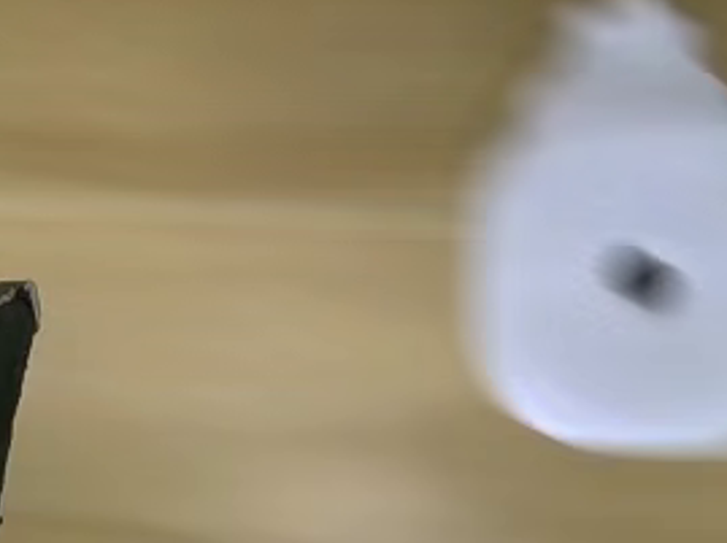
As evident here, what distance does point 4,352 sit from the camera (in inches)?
3.77

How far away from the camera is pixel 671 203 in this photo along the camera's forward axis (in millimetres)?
169

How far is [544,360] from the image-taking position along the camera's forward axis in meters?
0.169

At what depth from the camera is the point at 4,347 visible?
96 mm

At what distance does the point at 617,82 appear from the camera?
184 mm

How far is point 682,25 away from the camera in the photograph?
0.656 ft
